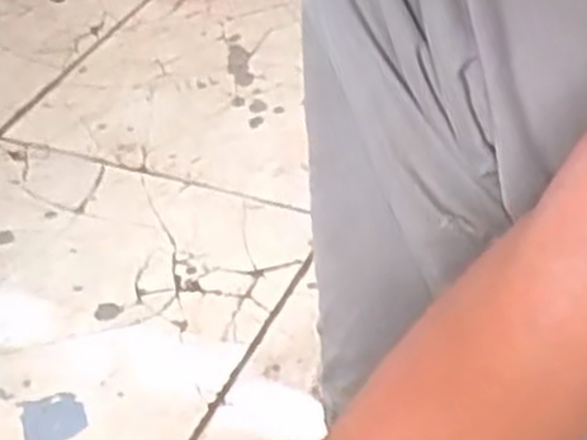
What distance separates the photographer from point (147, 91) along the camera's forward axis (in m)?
1.105

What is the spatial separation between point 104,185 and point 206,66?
0.243 metres

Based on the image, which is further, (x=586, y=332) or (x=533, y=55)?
(x=533, y=55)

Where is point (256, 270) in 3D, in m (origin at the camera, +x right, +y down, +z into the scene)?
(-0.034, 0.045, 0.876)

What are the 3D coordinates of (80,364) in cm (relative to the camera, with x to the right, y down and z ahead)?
(-17.3, 11.7, 78.8)

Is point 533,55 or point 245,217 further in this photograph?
point 245,217

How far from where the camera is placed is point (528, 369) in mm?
299

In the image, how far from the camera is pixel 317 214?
469 millimetres

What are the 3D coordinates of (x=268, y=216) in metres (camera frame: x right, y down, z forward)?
(-0.025, -0.004, 0.935)

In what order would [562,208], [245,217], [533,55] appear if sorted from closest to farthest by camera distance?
[562,208], [533,55], [245,217]

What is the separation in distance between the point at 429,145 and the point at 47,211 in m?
0.628

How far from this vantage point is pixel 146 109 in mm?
1076

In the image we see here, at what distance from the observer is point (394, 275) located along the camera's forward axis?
47.8 cm

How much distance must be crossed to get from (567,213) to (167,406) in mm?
517

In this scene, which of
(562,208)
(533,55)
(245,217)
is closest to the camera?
(562,208)

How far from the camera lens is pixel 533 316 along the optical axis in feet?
0.963

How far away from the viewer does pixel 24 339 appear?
81.9 centimetres

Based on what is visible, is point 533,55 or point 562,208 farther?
point 533,55

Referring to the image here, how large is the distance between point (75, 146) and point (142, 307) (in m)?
0.264

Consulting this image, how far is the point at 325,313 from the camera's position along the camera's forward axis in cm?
48.7

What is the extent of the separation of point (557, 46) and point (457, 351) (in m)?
0.116

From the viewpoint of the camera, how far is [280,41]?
1.188 m

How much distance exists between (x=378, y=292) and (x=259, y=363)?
12.77 inches
